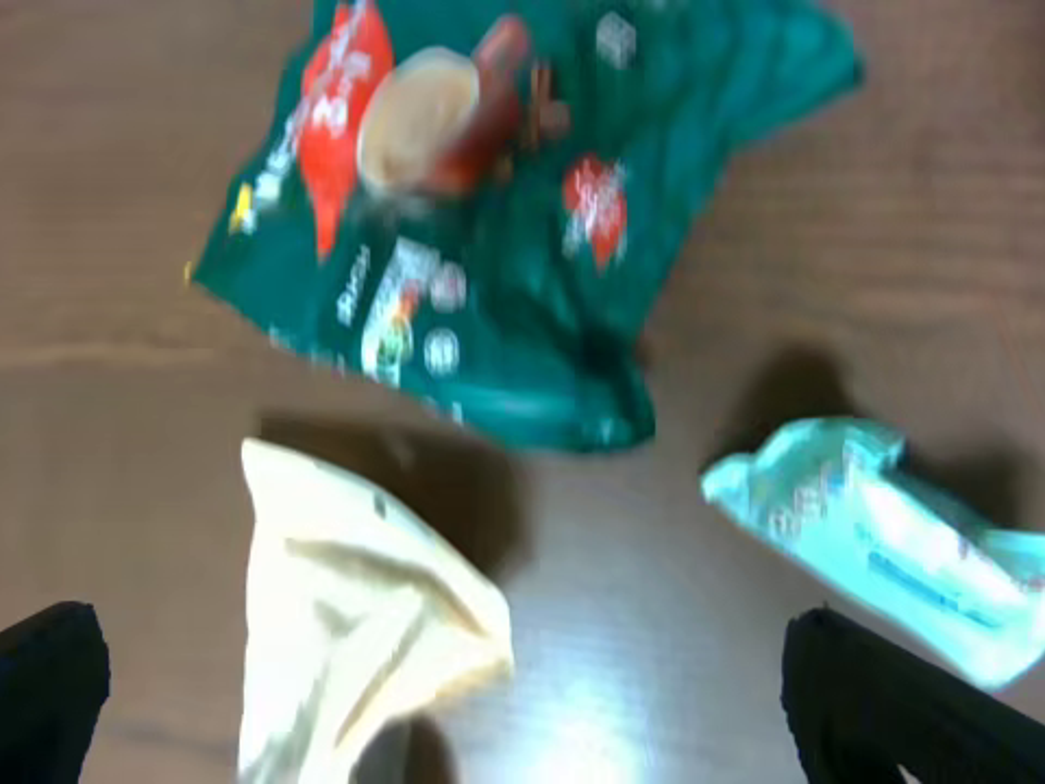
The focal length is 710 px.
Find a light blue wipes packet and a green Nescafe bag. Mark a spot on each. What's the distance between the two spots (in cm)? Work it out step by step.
Light blue wipes packet: pixel (989, 589), depth ≈ 23.6 cm
Green Nescafe bag: pixel (466, 197), depth ≈ 24.2 cm
Gap across the image ≈ 22.1 cm
Depth gap = 24.2 - 23.6 = 0.6 cm
Straight-line distance = sqrt(gap across the image^2 + depth gap^2) = sqrt(22.1^2 + 0.6^2) = 22.1 cm
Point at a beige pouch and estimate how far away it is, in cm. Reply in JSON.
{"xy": [379, 634], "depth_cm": 28.6}
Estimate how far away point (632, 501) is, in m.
0.312
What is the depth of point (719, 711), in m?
0.301
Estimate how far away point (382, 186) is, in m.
0.252
